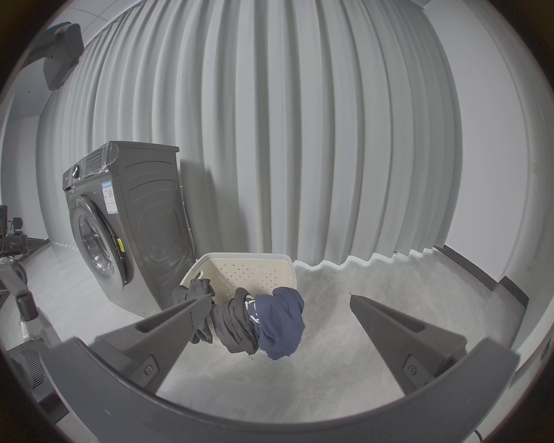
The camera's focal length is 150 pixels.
i need the depth for pixel (279, 148)
(Unit: centimetres) Roughly is fine. Answer in JSON.
Answer:
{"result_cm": 79}
Tell me the distance from the viewpoint to pixel (326, 285). (Unit: centimetres) Roughly is fine. Answer in JSON.
Answer:
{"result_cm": 86}
Report the depth value at pixel (329, 105). (Unit: centimetres) Roughly is fine. Answer in JSON.
Answer:
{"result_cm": 69}
Which of pixel (196, 136) and pixel (287, 275) is at the front, depth-wise? Answer in JSON.
Answer:
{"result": "pixel (287, 275)"}
From the camera, how far is pixel (224, 250)? (Unit: centimetres) Roughly is fine. Answer in JSON.
Answer:
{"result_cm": 96}
Tell me the distance between pixel (184, 275) and pixel (279, 148). (Unit: centimetres) Roughly is fine. Answer in JSON.
Answer:
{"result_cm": 86}
how far away is pixel (184, 275) from the camera in this shot
(Unit: centimetres) Roughly is fine. Answer in JSON.
Answer:
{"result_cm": 70}
How far apart, point to point, are pixel (326, 285) and pixel (196, 136)? (Unit: centimetres) Roughly is fine. Answer in JSON.
Answer:
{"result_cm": 121}
